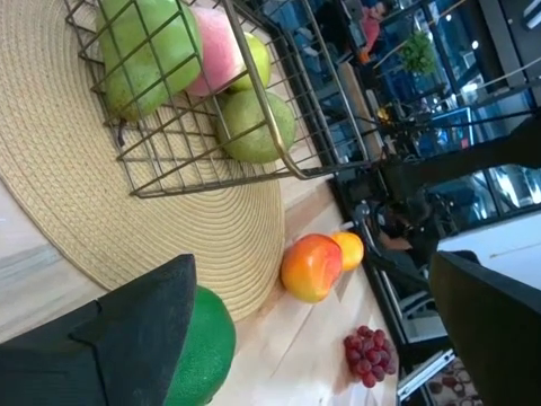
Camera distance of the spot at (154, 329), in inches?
3 inches.
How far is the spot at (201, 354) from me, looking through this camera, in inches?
7 inches.
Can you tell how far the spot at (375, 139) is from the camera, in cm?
186 centimetres.
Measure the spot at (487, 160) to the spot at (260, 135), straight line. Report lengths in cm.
42 centimetres.
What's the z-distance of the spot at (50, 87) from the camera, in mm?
226 millimetres.
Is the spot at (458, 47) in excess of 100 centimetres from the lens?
Yes.
